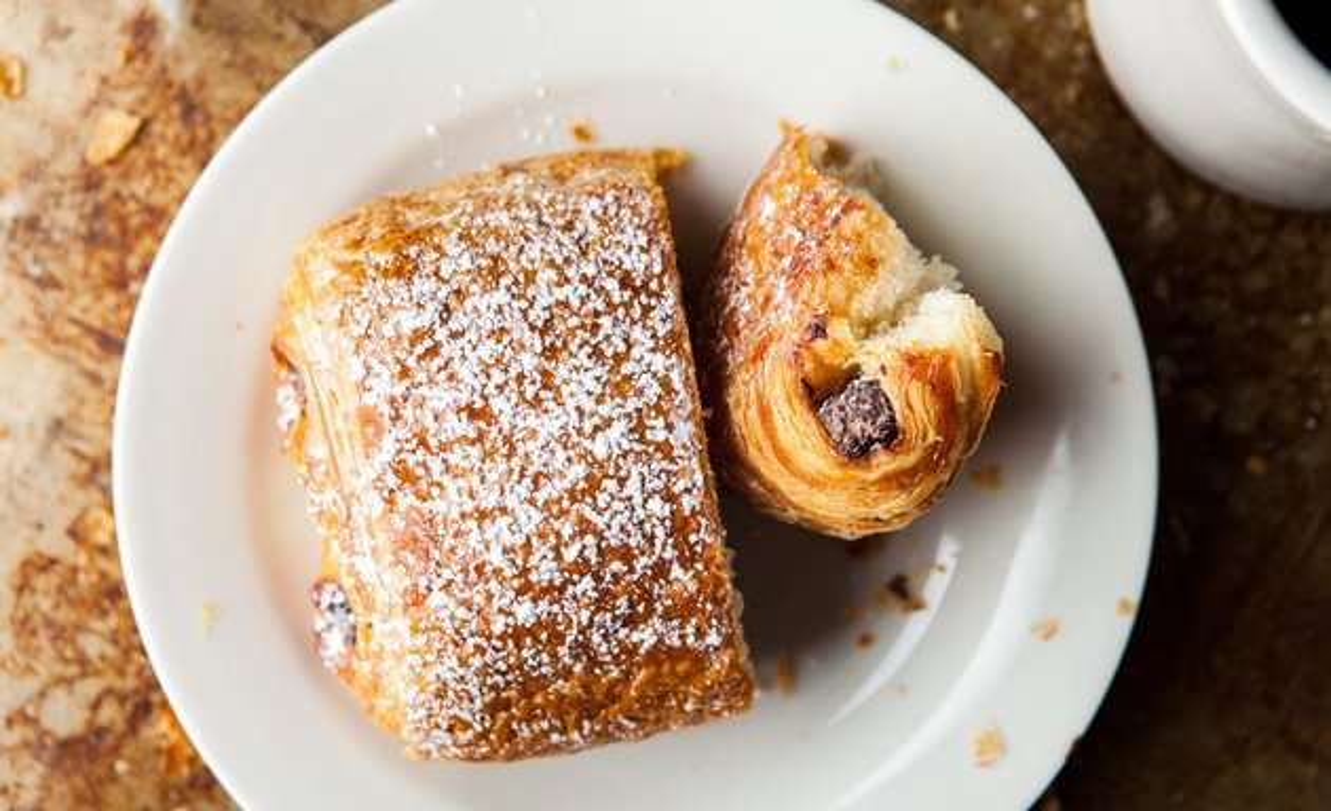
1. What's the distance to the dark chocolate chunk @ (332, 624) from the camera position?
roughly 37.3 cm
2. Camera-to-spot at (1103, 436) range?
roughly 38.1 cm
3. The pastry piece @ (510, 463) — depth?
roughly 34.4 cm
